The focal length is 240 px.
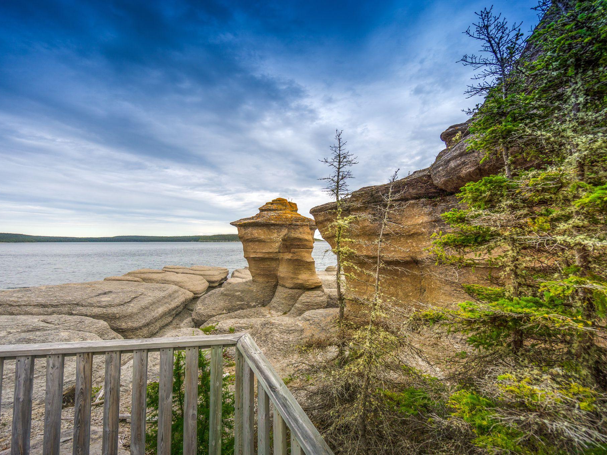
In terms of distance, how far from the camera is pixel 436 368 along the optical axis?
6103 mm

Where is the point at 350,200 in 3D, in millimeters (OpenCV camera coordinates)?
(1878, -1092, 9843)

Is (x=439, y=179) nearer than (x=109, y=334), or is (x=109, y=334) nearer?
(x=439, y=179)

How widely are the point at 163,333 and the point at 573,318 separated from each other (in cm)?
1444

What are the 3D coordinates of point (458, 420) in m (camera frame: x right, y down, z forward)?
(1.53, 1.91, 2.40)

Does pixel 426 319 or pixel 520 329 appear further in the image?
pixel 426 319

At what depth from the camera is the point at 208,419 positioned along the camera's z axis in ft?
10.7

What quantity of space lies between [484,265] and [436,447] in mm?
4510

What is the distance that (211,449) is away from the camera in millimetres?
2334

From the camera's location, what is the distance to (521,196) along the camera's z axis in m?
2.90

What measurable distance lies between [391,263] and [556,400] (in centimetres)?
757

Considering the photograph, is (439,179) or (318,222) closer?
(439,179)

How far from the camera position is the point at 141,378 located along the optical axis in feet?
7.61

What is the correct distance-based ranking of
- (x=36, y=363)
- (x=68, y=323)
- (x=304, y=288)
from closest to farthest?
(x=36, y=363) < (x=68, y=323) < (x=304, y=288)

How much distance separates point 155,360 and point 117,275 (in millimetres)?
29445

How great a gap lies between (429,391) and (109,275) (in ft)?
123

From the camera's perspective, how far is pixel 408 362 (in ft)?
18.9

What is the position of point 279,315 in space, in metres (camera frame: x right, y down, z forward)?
(-1.34, 4.87, 13.45)

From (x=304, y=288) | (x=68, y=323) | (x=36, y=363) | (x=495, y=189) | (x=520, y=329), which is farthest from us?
(x=304, y=288)

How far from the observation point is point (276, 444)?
1614 mm

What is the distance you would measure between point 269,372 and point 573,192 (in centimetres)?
319

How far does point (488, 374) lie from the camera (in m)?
2.57

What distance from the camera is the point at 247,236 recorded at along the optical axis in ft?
48.9
